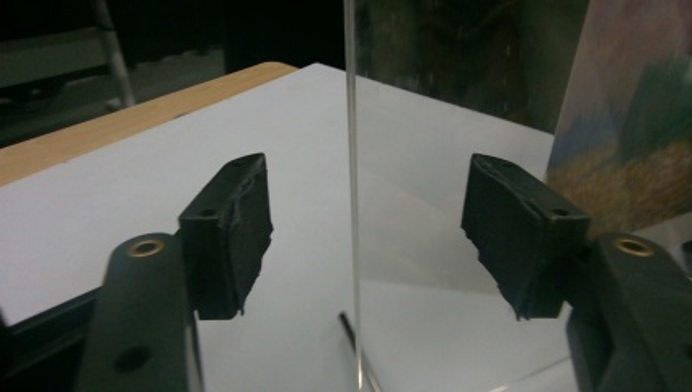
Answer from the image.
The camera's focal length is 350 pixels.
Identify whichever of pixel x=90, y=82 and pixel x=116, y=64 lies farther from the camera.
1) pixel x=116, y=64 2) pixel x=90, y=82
2
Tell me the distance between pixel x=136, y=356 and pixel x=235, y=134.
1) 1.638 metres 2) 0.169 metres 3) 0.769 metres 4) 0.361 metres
4
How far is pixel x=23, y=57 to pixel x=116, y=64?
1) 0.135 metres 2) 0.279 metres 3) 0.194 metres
2
